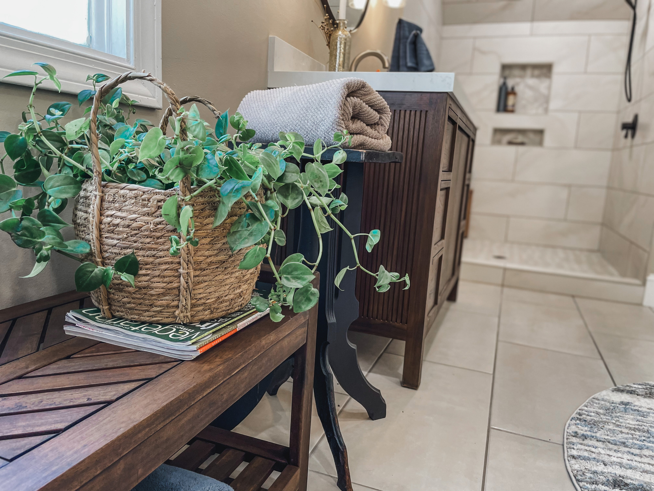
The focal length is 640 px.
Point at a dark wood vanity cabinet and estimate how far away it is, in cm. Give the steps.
Pixel: (415, 220)
Opposite edges: (402, 382), (433, 94)
Size in pixels = √((433 - 402)² + (382 - 94)²) = 290 px
True size ≈ 76.7 cm
Distance from the camera = focal length × true size / size in pixels = 640 × 76.7 / 290 = 169.3 cm
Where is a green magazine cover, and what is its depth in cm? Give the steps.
Pixel: (162, 328)
Opposite edges: (68, 321), (254, 311)
Size in pixels = √((254 - 68)² + (321 - 311)²) = 186 px
True size ≈ 26.9 cm
Distance from the camera = focal length × true size / size in pixels = 640 × 26.9 / 186 = 92.6 cm
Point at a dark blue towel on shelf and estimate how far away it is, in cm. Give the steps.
Pixel: (410, 49)
Opposite edges: (402, 19), (416, 70)
Size in pixels = √((416 - 402)² + (70 - 19)²) = 53 px
True size ≈ 19.1 cm
Distance from the camera = focal length × true size / size in pixels = 640 × 19.1 / 53 = 230.6 cm
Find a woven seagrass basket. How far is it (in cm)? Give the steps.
Pixel: (149, 241)
Opposite edges: (94, 99), (202, 319)
Size in pixels = √((202 - 94)² + (319 - 99)²) = 245 px
True size ≈ 34.3 cm
Distance from the camera = focal length × true size / size in pixels = 640 × 34.3 / 245 = 89.6 cm
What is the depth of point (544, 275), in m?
2.918
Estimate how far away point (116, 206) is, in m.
0.875
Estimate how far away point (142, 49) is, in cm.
126.5
